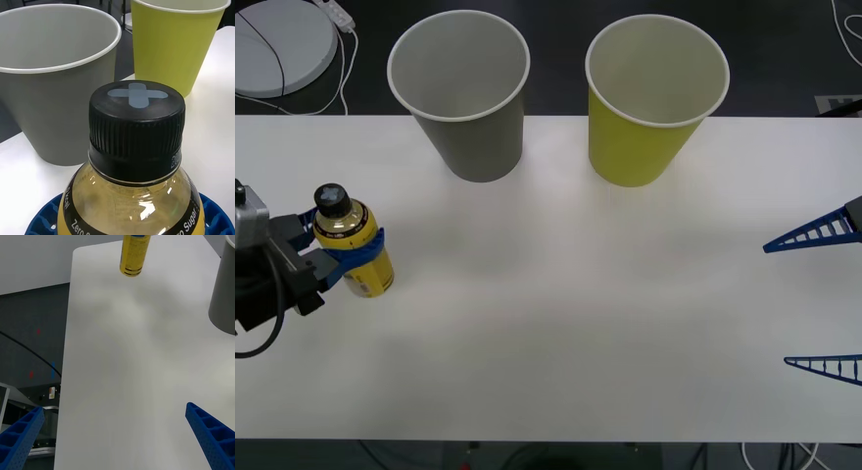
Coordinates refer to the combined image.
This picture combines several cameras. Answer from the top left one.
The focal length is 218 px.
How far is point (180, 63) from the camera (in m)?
0.463
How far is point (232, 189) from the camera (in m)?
0.393
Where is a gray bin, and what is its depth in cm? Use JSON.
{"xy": [52, 80], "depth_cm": 24.7}
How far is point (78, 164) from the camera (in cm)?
41.5
